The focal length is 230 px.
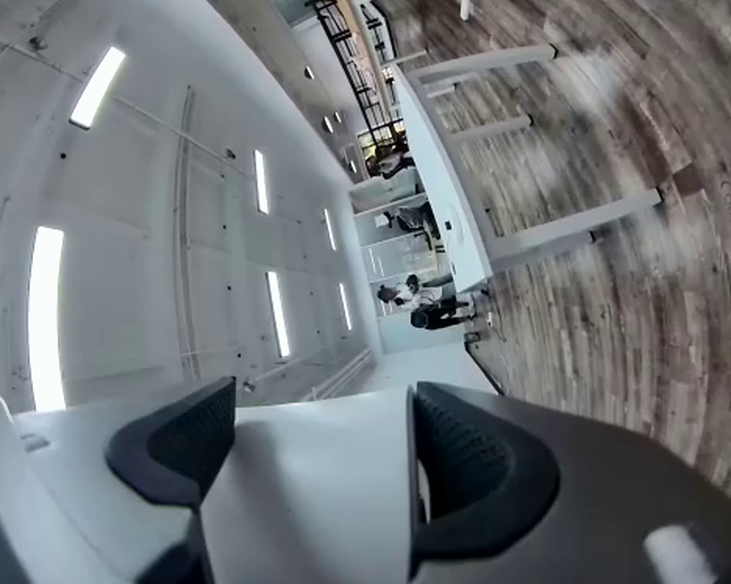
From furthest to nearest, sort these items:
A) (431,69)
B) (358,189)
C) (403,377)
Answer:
(358,189), (403,377), (431,69)

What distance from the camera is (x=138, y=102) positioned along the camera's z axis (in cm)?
143.2

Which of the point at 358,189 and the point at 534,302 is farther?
the point at 358,189

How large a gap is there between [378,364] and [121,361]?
5.348 metres

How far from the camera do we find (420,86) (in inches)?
25.93

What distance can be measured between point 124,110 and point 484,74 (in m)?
3.480

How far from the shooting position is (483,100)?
137.5 centimetres

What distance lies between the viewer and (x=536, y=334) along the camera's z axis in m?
1.750

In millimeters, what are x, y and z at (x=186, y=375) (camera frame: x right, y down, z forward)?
(-1705, 873, 1853)

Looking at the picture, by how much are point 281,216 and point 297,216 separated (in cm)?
88.2

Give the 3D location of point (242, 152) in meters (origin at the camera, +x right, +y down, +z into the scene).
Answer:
(-2.180, -2.573, 3.481)

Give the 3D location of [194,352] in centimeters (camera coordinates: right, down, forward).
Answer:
(-169.7, 65.5, 197.6)

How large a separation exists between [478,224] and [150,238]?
2.704 meters

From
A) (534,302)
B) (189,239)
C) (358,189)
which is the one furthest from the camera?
(358,189)

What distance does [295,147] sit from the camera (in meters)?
4.350

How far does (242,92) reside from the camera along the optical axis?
2.684 m

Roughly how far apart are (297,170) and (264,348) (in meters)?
4.228

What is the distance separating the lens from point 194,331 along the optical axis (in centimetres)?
204.6

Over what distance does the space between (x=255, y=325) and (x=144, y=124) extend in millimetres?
3141

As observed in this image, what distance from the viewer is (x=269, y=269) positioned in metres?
3.992

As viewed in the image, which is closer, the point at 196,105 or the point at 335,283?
the point at 196,105

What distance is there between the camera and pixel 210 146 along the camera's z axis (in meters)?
2.674

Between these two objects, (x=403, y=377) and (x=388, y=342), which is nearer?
(x=403, y=377)
